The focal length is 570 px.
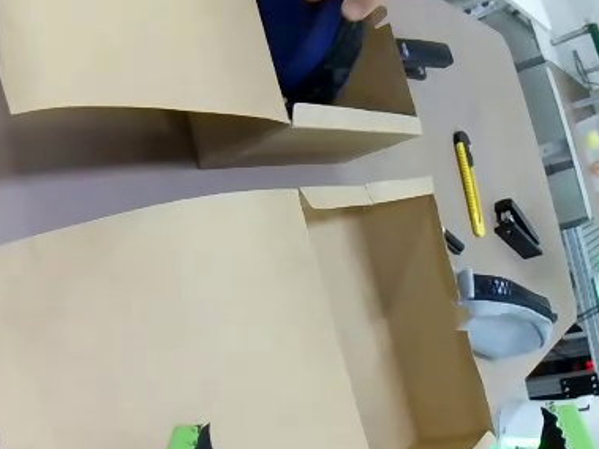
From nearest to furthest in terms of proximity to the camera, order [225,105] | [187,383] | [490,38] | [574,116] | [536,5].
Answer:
[187,383] → [225,105] → [490,38] → [536,5] → [574,116]

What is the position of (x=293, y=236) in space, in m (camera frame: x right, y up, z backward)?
(-0.004, -0.006, -0.320)

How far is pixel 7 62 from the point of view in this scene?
0.18 metres

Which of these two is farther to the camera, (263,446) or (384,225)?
(384,225)

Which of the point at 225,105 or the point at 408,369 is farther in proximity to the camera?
the point at 408,369

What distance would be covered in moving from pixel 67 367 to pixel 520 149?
0.92 m

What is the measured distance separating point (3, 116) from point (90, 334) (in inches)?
6.11

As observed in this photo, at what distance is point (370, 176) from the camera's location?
56.3 cm

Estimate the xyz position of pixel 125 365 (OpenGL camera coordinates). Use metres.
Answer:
(-0.073, -0.057, -0.225)

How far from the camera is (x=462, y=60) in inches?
33.26

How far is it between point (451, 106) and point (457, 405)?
1.446ft

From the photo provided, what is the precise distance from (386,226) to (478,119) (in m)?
0.41

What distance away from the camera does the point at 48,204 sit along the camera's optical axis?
1.000ft

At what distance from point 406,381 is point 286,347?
0.855 feet

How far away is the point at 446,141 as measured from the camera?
724 mm

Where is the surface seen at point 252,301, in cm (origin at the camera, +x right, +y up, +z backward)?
(-2.4, -3.8, -28.5)

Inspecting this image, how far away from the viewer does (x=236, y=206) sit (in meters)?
0.29

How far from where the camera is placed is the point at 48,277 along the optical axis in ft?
0.70

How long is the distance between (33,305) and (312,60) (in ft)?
0.78

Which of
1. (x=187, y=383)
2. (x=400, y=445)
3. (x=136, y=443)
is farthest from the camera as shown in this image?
(x=400, y=445)

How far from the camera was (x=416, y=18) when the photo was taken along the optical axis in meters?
0.76

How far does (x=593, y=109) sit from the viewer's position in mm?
1970

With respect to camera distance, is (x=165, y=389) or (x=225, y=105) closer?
(x=165, y=389)
